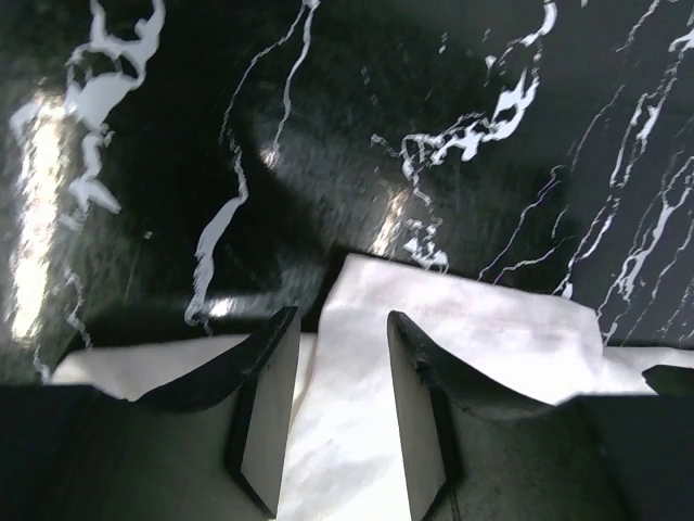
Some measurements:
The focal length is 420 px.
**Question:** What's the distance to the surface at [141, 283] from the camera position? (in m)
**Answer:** About 0.137m

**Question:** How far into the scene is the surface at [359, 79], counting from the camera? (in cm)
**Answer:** About 13.8cm

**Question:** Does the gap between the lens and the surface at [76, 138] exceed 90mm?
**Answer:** Yep

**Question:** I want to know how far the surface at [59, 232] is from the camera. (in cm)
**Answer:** About 12.0cm

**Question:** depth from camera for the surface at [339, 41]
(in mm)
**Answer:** About 130mm

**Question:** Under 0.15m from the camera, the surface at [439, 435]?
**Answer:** Yep

